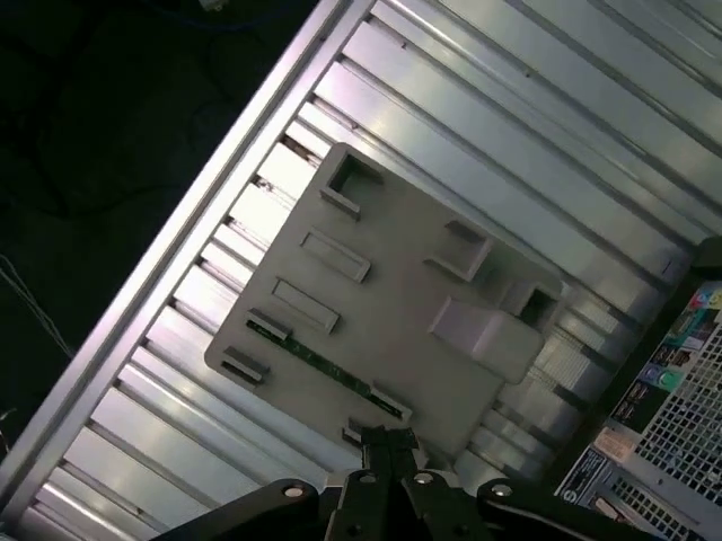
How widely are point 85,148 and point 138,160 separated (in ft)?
0.46

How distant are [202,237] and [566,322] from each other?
11.99 inches

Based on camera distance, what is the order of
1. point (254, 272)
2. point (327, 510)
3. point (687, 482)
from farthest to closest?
1. point (254, 272)
2. point (687, 482)
3. point (327, 510)

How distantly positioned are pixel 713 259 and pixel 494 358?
9.30 inches

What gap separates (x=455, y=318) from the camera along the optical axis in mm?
304

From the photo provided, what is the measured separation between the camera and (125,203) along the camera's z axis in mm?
1160

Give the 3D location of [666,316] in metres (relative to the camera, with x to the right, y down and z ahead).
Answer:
(0.240, 0.032, 0.347)

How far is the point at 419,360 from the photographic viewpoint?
1.167 feet

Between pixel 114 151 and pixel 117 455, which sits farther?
pixel 114 151

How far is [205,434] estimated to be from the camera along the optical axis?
1.187 ft

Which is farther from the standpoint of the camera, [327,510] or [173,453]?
[173,453]

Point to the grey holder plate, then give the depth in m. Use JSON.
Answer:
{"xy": [395, 283], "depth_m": 0.353}

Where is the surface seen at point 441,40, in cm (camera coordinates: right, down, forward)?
(6.6, -19.2, 36.0)

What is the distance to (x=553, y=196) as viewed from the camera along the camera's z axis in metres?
0.36

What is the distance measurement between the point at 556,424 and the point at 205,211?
1.104 ft

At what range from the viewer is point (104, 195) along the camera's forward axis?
1.16 meters

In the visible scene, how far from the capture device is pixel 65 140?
45.06 inches

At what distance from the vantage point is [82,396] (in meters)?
0.36
